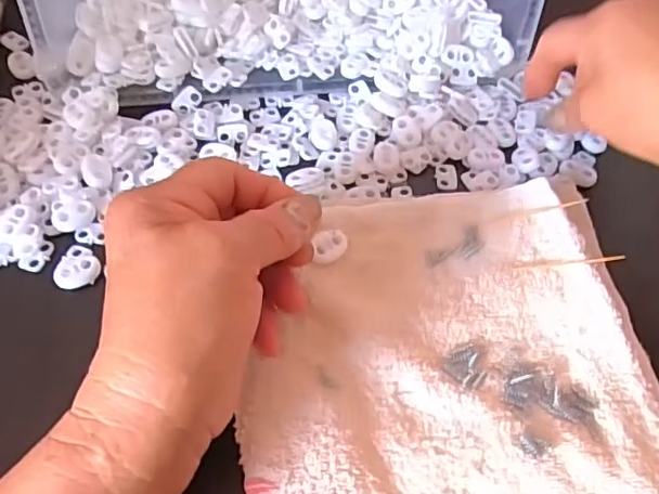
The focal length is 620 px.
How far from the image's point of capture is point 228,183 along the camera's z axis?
25.7cm

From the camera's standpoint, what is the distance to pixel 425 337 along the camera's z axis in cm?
29.5

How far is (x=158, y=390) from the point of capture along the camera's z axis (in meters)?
0.198

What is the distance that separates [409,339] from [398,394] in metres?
0.027

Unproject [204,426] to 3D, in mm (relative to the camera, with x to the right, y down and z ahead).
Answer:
(-44, 63, 217)

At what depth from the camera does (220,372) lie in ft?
0.700

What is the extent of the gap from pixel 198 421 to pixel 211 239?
6.2cm

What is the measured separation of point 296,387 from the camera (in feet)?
0.905

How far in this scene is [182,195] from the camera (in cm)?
23.8

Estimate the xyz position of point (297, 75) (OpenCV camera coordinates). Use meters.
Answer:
(-0.020, -0.108, 0.390)

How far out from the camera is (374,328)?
0.293 metres

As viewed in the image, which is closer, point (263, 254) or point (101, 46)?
point (263, 254)

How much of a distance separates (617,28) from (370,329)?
17.8 centimetres

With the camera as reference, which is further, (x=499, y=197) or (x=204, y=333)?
(x=499, y=197)

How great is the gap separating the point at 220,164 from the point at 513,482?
17.8cm

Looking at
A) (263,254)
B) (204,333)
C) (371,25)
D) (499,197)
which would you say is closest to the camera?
(204,333)

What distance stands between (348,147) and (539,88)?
116mm

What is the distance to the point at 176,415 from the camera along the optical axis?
0.199 metres

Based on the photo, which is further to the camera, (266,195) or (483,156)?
(483,156)

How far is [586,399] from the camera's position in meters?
0.281

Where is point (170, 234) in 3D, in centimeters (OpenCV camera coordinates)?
(-5.5, -0.4, 21.6)

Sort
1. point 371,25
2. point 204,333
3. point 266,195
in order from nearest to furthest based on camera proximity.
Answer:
point 204,333
point 266,195
point 371,25

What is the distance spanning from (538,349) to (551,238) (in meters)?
0.064
